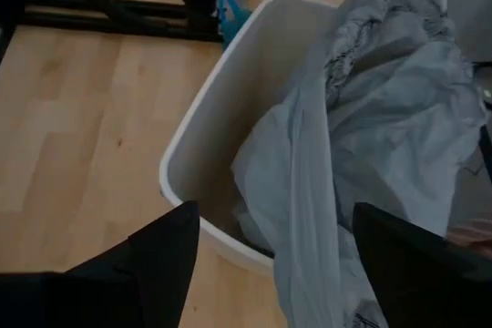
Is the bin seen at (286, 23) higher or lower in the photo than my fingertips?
Higher

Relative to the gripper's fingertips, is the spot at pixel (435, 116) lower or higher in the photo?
Higher

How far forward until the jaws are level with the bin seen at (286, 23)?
~7.9 in

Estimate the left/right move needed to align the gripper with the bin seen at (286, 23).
Right 1.0 in

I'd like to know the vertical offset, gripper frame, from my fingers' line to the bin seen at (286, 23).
Up 3.3 in

